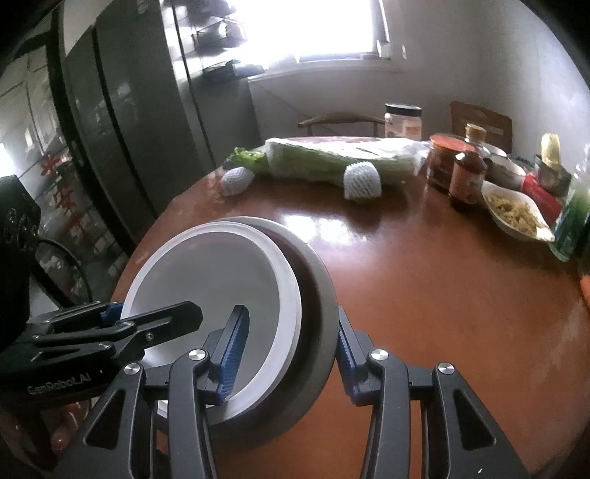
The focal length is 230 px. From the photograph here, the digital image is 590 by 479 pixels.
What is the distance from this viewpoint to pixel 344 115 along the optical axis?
1103mm

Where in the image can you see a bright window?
[313, 26]

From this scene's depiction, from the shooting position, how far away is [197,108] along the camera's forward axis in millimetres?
752

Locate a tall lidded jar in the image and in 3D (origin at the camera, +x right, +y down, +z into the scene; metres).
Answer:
[401,120], at (0.261, -0.311, 0.426)

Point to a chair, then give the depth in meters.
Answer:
[342,120], 1.109 meters

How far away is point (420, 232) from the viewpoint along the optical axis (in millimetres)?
295

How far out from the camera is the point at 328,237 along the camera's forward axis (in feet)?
1.033

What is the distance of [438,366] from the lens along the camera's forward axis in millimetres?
63

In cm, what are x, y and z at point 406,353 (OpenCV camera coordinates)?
(10.9, 9.7, 18.1)

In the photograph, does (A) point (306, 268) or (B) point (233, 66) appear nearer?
(A) point (306, 268)

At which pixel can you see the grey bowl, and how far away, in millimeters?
(316, 294), 99 millimeters

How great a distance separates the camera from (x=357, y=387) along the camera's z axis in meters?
0.066

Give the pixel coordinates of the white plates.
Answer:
[207,279]

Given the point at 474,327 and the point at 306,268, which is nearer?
the point at 306,268

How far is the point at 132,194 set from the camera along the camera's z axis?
3.577 feet

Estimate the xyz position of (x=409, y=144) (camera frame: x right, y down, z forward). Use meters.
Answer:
(0.212, -0.191, 0.335)

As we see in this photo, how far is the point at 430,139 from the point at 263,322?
439 mm

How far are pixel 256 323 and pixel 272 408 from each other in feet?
0.232

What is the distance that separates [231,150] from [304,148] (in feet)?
2.697

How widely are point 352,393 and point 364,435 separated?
12.9 cm

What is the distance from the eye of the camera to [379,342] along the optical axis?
0.196m

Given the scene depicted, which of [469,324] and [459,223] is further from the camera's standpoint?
[459,223]
